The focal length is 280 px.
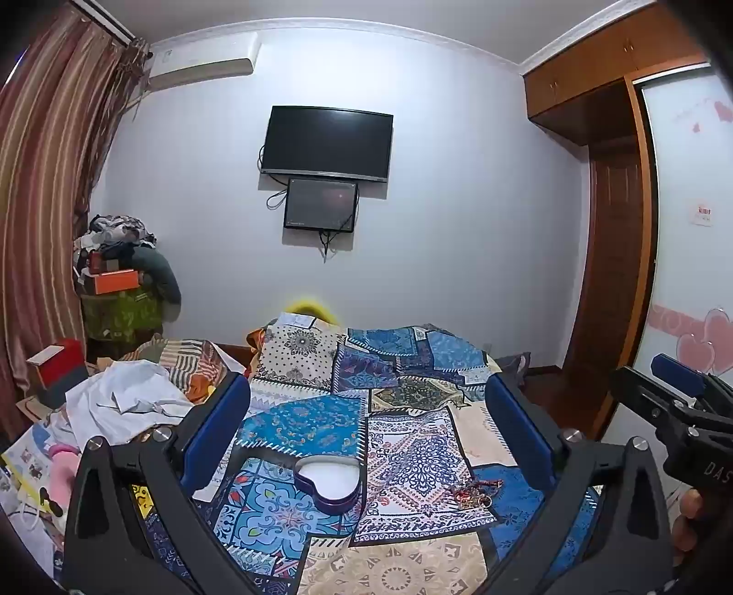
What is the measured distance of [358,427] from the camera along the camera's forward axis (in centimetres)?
49.6

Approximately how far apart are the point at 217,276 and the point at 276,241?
0.445m

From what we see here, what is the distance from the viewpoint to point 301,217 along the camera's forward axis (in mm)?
1504

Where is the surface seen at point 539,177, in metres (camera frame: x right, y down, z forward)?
(1.304, -0.890, 1.708)

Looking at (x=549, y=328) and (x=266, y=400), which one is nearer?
(x=266, y=400)

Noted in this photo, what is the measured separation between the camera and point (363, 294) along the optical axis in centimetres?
172.1

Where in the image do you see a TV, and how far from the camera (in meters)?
[326,143], 1.439 meters

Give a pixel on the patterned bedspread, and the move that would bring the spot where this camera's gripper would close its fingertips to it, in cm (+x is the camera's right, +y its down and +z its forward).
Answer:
(412, 440), offset (8.0, 22.2, 31.7)

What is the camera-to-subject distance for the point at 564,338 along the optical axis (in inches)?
79.13

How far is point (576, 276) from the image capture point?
1908mm

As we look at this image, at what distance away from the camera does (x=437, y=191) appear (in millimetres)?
1644

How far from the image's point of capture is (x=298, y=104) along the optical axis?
1.424 m

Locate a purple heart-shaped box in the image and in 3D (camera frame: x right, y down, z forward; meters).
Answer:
(326, 484), at (-0.057, 0.262, 0.323)

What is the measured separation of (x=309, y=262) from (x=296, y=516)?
146.8 cm

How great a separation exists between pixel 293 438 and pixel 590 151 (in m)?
2.798

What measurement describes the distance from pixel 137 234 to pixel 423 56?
7.283 ft

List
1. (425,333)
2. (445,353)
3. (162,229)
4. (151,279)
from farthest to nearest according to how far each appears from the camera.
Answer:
(162,229)
(151,279)
(425,333)
(445,353)

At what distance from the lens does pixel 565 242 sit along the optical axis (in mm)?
1834

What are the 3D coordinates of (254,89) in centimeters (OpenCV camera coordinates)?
(-73.3, -134.2, 135.7)

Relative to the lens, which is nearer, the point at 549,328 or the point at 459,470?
the point at 459,470
